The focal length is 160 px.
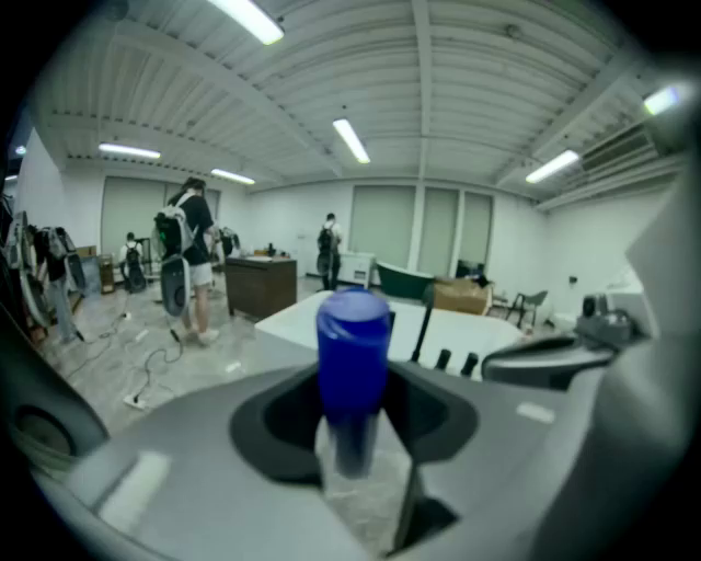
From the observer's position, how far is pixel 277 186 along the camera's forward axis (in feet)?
14.453

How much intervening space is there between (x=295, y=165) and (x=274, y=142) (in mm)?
1091

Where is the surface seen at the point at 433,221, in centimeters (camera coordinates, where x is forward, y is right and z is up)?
(348.4, 190.3, 137.2)

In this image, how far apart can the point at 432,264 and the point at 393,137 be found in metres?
2.752

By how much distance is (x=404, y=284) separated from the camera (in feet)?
10.551

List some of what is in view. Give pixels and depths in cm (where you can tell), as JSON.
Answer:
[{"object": "bottle", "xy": [353, 362]}, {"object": "bathtub", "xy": [403, 282], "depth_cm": 321.0}]

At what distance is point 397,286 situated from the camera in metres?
3.309

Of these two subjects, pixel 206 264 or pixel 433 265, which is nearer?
pixel 206 264

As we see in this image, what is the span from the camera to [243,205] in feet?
15.878

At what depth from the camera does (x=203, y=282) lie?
3.845 ft

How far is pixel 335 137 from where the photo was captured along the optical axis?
2340mm

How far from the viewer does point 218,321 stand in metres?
1.611

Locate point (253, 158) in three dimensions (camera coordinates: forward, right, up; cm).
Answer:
(293.1, -222.1, 280.1)

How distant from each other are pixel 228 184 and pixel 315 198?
309.3 centimetres

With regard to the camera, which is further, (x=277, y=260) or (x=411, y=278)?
(x=411, y=278)

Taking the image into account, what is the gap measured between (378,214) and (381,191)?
58.7cm

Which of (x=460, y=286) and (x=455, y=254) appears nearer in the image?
(x=460, y=286)

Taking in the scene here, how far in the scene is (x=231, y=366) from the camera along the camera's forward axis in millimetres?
1034
